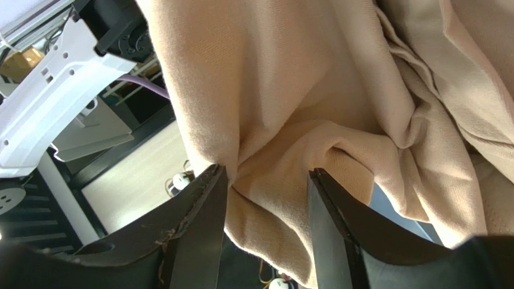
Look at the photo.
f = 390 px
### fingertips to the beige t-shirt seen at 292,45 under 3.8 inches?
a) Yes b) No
a

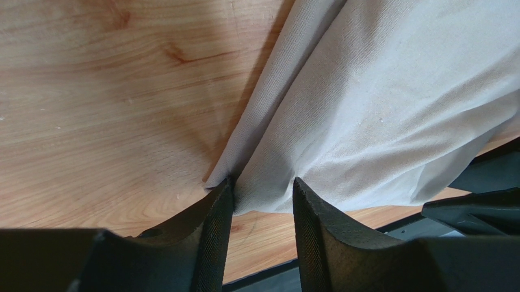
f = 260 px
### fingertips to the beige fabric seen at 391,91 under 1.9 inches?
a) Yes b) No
b

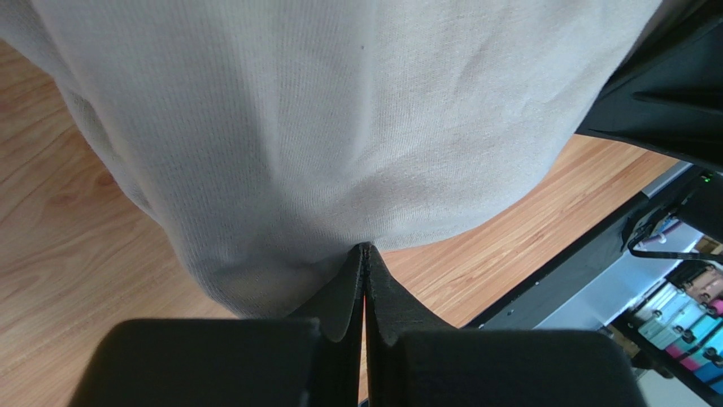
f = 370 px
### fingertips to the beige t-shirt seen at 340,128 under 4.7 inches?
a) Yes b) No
a

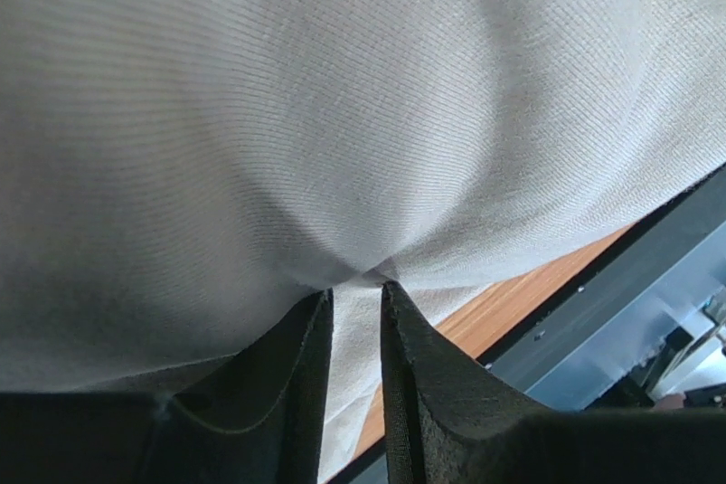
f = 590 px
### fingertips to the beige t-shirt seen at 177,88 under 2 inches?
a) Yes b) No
b

